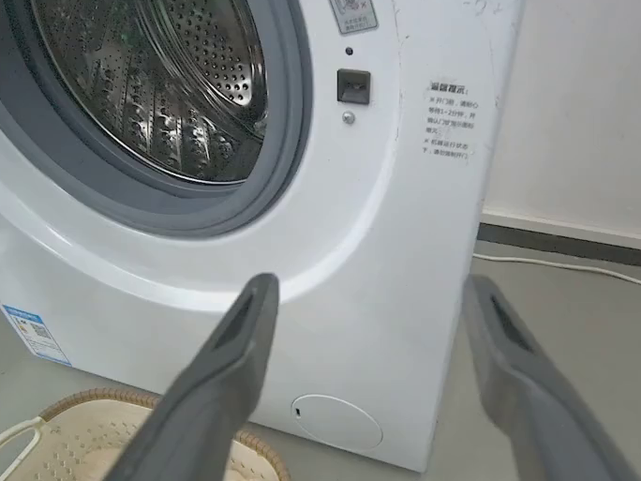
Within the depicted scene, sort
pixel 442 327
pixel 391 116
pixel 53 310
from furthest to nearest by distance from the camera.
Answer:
pixel 53 310 → pixel 442 327 → pixel 391 116

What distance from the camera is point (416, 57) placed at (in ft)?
0.887

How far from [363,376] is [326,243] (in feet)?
0.514

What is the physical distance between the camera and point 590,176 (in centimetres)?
79.2

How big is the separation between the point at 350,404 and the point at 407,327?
15.4 centimetres

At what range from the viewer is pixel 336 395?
1.645ft

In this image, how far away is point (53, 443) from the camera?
20.08 inches

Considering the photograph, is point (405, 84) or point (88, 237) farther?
point (88, 237)

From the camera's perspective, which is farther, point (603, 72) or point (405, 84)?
point (603, 72)

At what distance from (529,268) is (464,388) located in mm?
326

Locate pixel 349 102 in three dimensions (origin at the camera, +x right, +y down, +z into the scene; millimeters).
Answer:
(20, -95, 322)

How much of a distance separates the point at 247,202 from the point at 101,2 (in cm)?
27.8

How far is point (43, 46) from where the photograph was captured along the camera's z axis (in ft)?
1.646

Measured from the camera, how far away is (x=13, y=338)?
80.6cm

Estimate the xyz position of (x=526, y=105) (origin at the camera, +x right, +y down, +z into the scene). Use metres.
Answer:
(0.355, -0.234, 0.776)

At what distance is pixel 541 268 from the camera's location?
0.867m

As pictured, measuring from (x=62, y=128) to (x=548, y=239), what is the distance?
0.825 metres

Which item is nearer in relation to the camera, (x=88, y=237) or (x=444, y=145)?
(x=444, y=145)

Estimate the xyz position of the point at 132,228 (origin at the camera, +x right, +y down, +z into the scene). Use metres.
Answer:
(-0.193, -0.012, 0.492)

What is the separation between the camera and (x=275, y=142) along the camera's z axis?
357 mm

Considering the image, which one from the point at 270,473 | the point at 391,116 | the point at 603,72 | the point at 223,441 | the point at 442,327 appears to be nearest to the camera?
the point at 223,441

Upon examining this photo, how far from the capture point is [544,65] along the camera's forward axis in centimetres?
73.1

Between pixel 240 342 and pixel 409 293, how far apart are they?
0.300 m
